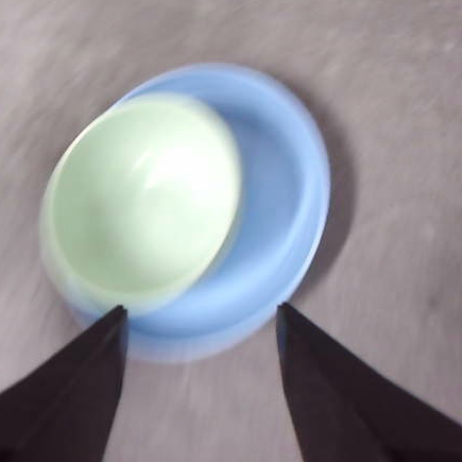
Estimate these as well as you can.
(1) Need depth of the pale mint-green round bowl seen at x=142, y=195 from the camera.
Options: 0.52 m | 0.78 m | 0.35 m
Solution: 0.35 m
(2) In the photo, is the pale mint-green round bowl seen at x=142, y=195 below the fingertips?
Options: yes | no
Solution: no
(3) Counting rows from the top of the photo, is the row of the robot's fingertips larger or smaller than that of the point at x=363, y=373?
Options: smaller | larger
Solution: smaller
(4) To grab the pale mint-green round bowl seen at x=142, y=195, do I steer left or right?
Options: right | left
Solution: left
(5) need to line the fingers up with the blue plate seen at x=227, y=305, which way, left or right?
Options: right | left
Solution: right
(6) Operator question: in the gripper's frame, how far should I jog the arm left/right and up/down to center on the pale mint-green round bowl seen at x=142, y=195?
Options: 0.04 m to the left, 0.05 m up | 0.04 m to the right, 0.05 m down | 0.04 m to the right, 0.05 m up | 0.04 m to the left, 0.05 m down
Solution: 0.04 m to the left, 0.05 m down
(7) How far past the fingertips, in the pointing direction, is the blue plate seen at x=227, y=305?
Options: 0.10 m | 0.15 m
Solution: 0.15 m
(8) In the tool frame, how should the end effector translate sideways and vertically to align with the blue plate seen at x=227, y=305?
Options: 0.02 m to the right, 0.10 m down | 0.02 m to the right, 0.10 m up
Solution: 0.02 m to the right, 0.10 m down
